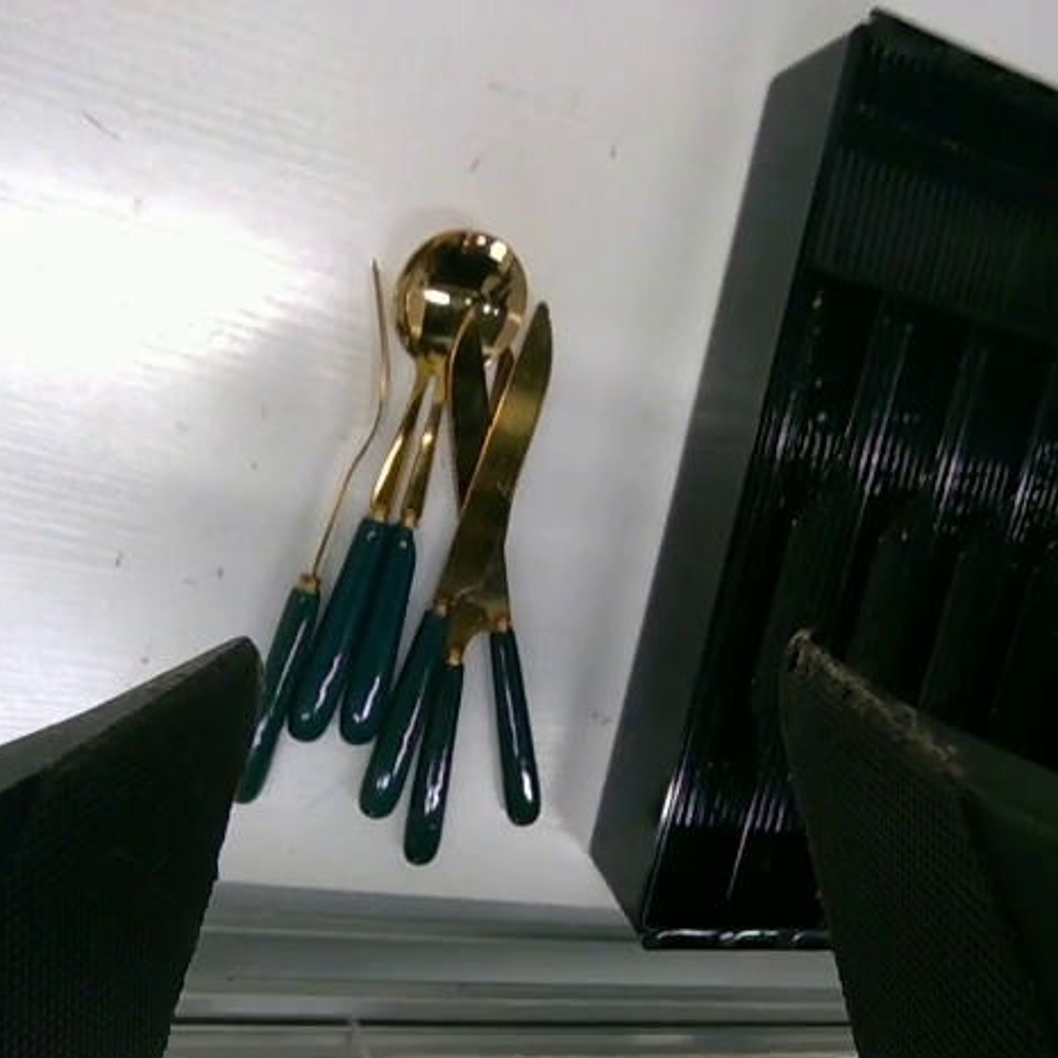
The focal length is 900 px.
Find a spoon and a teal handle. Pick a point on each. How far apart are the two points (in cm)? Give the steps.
Spoon: pixel (464, 273), depth ≈ 29.3 cm
Teal handle: pixel (373, 664), depth ≈ 31.6 cm
Difference in the image plane ≈ 13.5 cm
Depth difference = 31.6 - 29.3 = 2.3 cm
Distance = √(difference in the image plane² + depth difference²) = √(13.5² + 2.3²) = 13.7 cm
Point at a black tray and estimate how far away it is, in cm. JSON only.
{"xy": [993, 307], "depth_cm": 32.2}
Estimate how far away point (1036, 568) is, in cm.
36.6
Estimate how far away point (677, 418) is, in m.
0.342
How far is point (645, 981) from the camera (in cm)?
39.4
